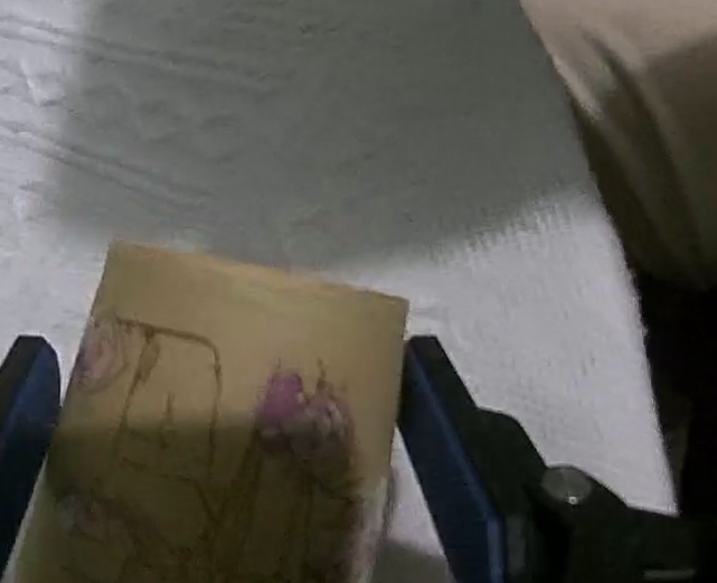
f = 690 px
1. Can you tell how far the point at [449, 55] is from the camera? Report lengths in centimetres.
15 cm from the camera.
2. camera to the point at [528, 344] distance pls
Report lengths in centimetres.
Its depth is about 15 cm.
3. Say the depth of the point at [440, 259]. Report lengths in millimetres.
It's about 152 mm away.
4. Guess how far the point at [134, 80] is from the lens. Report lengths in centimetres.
That's 16 cm.
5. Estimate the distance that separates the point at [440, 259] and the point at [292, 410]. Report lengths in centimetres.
Roughly 7 cm in a straight line.
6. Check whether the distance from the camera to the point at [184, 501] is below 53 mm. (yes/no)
no
